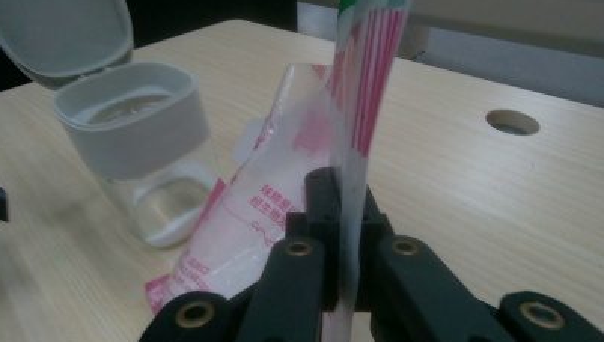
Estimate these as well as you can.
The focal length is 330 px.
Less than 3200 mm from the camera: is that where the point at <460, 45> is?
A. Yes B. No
A
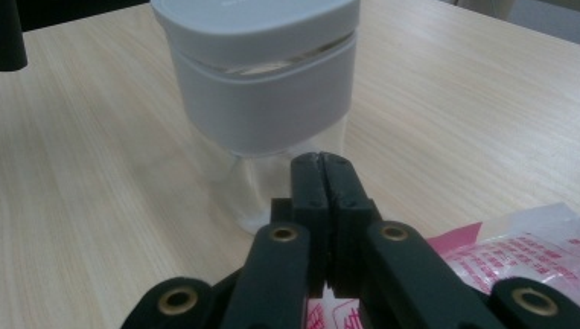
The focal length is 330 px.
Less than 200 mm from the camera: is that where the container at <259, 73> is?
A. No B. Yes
B
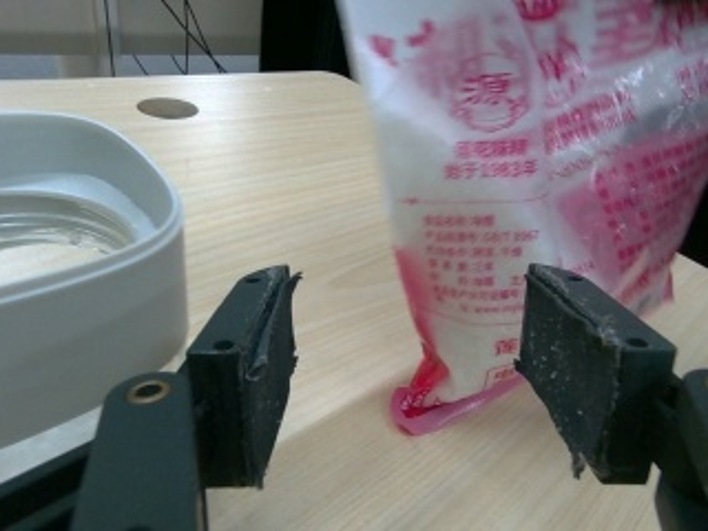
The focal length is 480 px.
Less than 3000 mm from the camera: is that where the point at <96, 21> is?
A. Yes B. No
A
